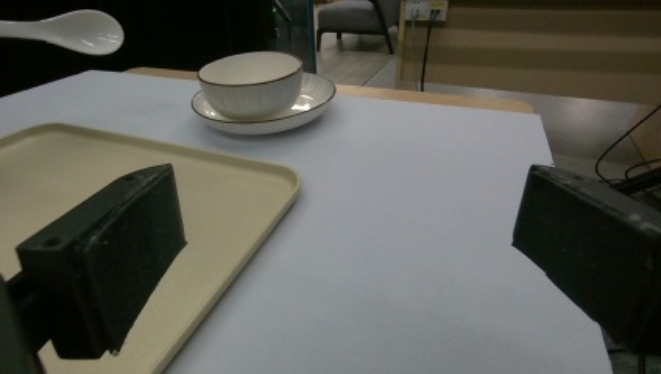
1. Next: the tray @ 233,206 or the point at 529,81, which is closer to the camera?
The tray @ 233,206.
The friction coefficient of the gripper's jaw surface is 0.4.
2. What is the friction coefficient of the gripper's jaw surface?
0.4
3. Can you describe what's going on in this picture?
A gripper's two dark jaws reach over a white-covered table holding a beige tray and a bowl on a saucer, with a white spoon at the upper left.
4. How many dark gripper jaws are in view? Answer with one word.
Two
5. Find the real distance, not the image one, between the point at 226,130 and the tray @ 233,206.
126 millimeters.
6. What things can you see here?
Bowl, saucer, spoon, tray, table, chair
